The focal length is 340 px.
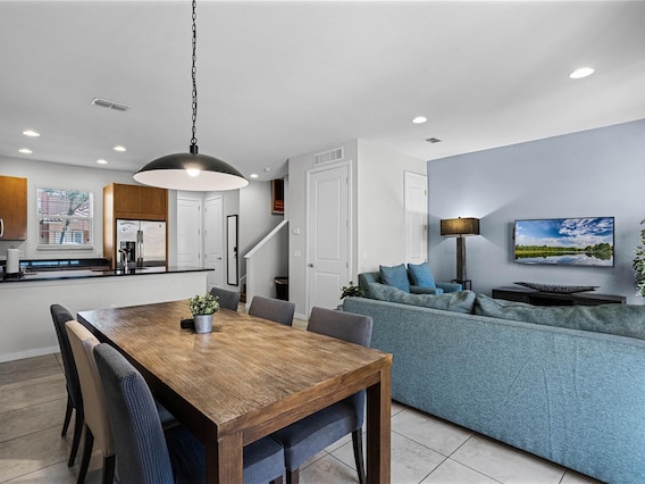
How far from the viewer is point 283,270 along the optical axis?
734 cm

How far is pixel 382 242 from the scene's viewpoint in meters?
5.25

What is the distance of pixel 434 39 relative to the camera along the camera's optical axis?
8.14 ft

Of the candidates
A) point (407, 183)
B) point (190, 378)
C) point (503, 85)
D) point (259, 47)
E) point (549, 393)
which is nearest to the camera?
point (190, 378)

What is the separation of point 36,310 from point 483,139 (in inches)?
237

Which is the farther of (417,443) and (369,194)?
(369,194)

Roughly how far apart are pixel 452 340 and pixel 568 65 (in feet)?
8.15

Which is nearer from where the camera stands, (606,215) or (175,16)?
(175,16)

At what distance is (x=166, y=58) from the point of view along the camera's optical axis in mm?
2616

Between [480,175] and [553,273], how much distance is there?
1.83 meters

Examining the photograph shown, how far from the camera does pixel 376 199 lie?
5.17m

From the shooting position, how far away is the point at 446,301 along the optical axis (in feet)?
8.07

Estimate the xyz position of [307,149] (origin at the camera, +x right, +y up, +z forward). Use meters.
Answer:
(-0.25, 1.42, 5.30)

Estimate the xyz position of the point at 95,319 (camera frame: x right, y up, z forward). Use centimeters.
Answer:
(-156, -54, 232)

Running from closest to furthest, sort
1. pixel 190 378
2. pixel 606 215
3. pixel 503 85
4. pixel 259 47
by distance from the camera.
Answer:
pixel 190 378, pixel 259 47, pixel 503 85, pixel 606 215

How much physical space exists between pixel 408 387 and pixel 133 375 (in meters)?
2.06

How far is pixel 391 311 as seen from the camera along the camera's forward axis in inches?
104

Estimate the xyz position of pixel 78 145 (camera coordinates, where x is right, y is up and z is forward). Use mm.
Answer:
(-3533, 1389, 4873)

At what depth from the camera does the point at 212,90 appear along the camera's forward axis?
319cm

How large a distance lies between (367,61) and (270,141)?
2.36 metres

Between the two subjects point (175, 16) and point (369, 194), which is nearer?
point (175, 16)

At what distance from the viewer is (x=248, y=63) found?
2721mm

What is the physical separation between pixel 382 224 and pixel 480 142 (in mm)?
1881
